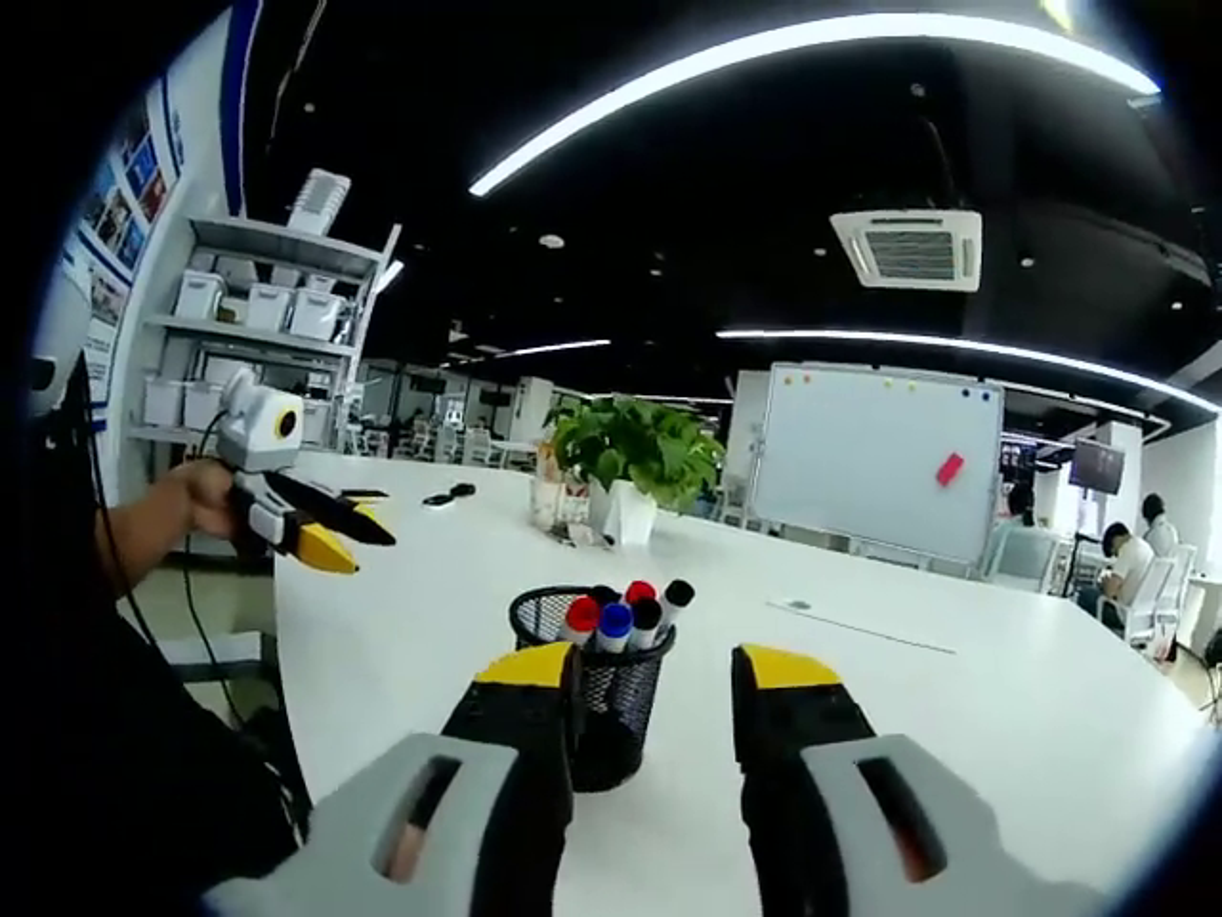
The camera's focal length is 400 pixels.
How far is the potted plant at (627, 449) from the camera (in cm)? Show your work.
Real size ≈ 26.8 cm
Edge pixels: (591, 403), (675, 508)
Size in the image = sqrt((675 - 591)^2 + (508 - 403)^2) = 134 px
Depth = focal length * real size / size in the image = 400 * 26.8 / 134 = 80.0 cm
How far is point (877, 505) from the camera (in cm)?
118.9
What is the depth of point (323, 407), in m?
1.782
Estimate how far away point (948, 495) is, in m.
1.028
